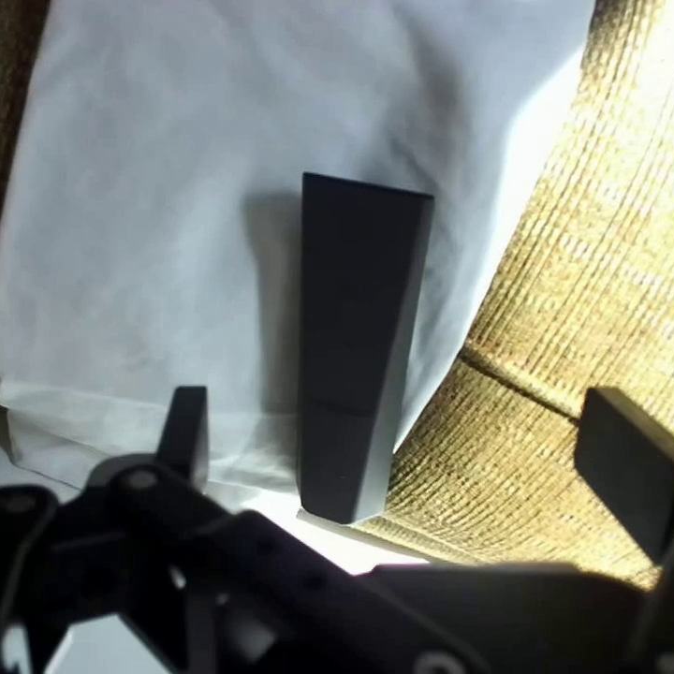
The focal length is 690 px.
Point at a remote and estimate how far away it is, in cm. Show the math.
Location: (361, 308)
Edge pixels: (298, 344), (408, 360)
Apparent size = √((408 - 298)² + (360 - 344)²) = 111 px
Physical size ≈ 4.3 cm
Distance = focal length × physical size / apparent size = 690 × 4.3 / 111 = 26.7 cm
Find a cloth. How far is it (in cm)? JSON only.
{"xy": [141, 235], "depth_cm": 26.3}
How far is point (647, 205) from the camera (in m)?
0.259
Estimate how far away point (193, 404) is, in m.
0.145
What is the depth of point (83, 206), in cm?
25.9
